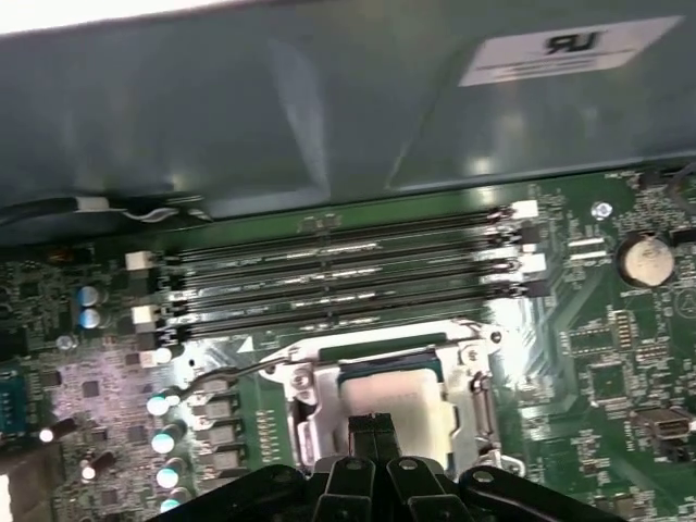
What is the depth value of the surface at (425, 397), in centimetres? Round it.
17
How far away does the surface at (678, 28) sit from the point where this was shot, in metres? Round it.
0.07
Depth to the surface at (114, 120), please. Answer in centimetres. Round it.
8
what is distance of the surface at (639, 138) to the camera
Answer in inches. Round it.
6
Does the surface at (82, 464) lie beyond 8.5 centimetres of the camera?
yep
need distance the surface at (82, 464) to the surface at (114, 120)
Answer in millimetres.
148
